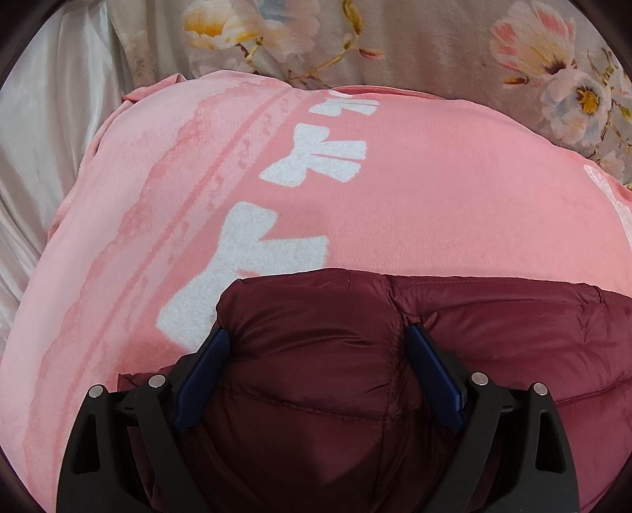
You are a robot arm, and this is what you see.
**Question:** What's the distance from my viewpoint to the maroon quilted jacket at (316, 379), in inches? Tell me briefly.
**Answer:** Depth: 3.9 inches.

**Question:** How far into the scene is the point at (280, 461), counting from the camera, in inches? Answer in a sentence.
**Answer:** That's 3.2 inches.

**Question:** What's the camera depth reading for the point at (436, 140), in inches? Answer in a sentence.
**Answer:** It's 9.4 inches away.

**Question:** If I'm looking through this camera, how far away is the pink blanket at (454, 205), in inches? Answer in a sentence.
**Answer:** The depth is 7.3 inches.

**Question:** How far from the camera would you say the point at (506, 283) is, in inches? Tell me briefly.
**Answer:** Roughly 4.8 inches from the viewpoint.

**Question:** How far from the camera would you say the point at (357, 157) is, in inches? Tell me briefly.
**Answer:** 9.0 inches, roughly.

